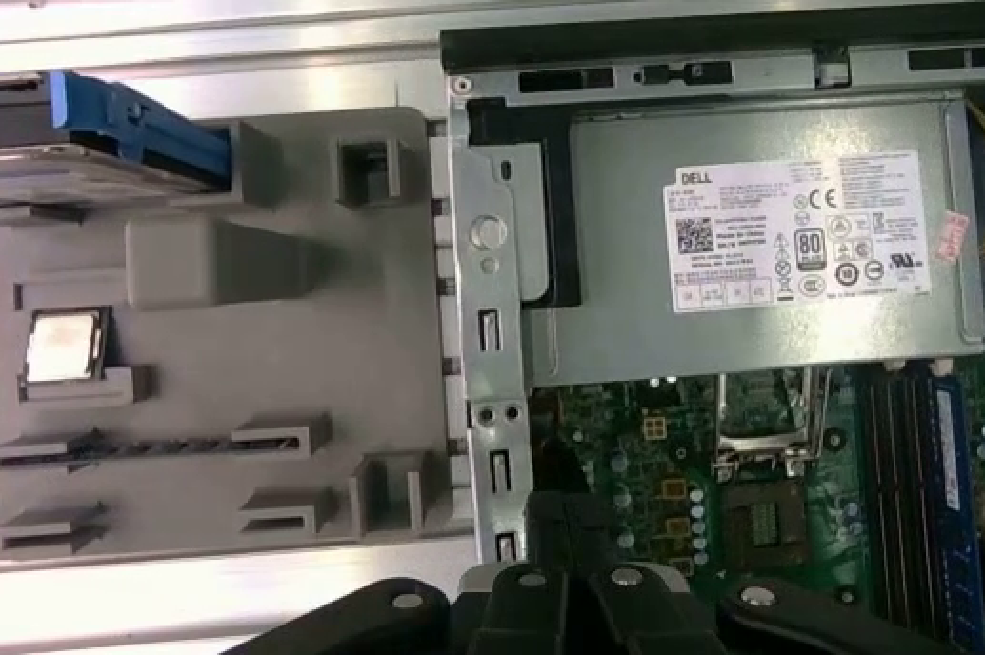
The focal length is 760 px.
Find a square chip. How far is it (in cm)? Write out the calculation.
Pixel: (764, 524)
Edges: (725, 528), (806, 522)
Apparent size = sqrt((806 - 725)**2 + (528 - 522)**2) = 81 px
Real size ~ 3.9 cm
Depth = focal length * real size / apparent size = 760 * 3.9 / 81 = 36.6 cm
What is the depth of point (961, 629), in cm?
34.3
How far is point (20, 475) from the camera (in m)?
0.359
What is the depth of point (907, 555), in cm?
35.3
